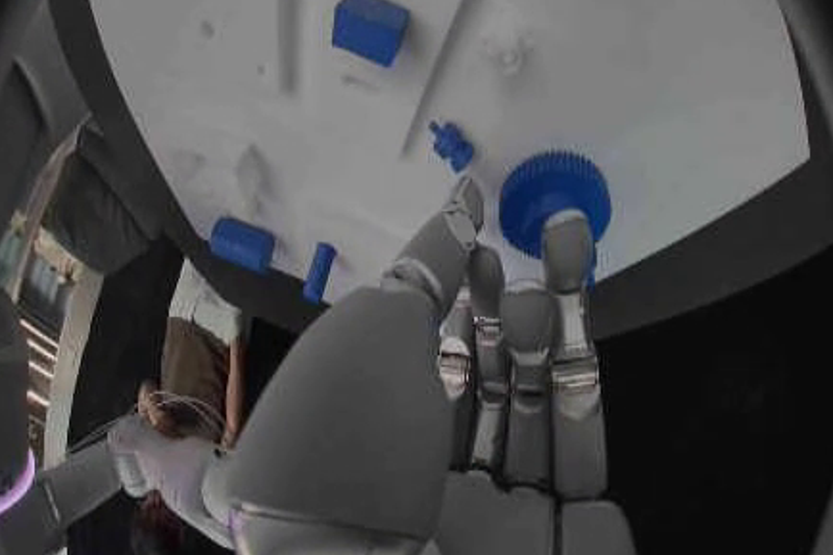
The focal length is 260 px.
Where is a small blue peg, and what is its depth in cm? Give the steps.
Pixel: (450, 144)
Edges: (430, 123), (468, 161)
Size in pixels = sqrt((468 - 430)^2 + (161 - 123)^2) = 54 px
True size ≈ 2.2 cm
Distance from the camera = focal length * true size / size in pixels = 260 * 2.2 / 54 = 10.6 cm
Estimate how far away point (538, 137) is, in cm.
10.0
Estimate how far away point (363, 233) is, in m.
0.180
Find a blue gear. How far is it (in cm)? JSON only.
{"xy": [555, 200], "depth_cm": 10.7}
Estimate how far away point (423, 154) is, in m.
0.125
